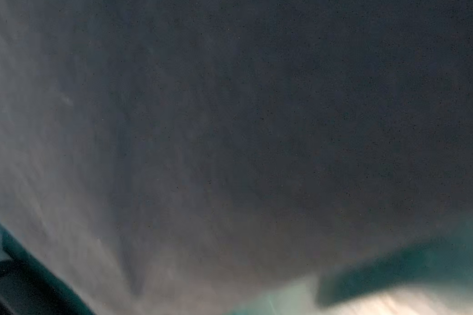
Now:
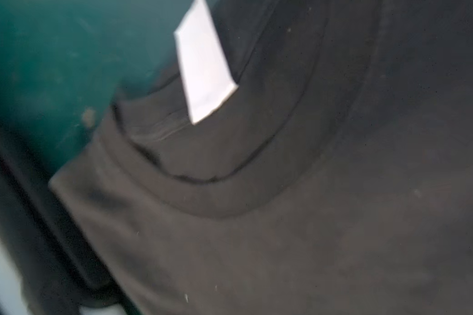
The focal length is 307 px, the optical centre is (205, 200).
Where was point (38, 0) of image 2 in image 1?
out of view
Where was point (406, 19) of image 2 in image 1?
out of view
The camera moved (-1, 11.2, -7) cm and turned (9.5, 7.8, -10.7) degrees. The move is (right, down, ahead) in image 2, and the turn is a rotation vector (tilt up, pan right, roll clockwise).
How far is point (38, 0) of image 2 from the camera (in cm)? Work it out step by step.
In image 1: out of view, so can't triangulate
Estimated depth ≈ 23.1 cm
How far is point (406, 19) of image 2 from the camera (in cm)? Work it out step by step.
In image 1: out of view, so can't triangulate
Estimated depth ≈ 11.7 cm
